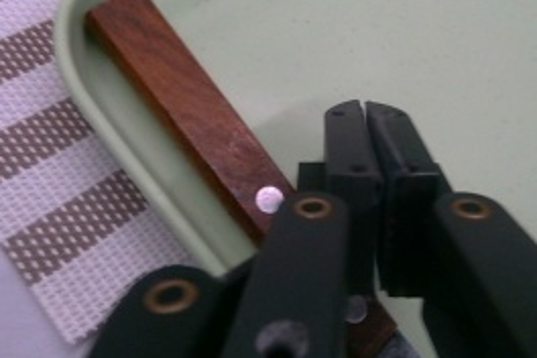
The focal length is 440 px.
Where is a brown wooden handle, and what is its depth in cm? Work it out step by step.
Location: (182, 102)
Edges: (172, 127), (219, 91)
Apparent span = √((219 - 172)² + (127 - 91)²) = 59 px
Real span ≈ 1.3 cm
Depth = focal length · real span / apparent span = 440 · 1.3 / 59 = 9.7 cm
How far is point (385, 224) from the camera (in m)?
0.08
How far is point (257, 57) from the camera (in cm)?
12.2
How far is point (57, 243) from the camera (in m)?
0.09
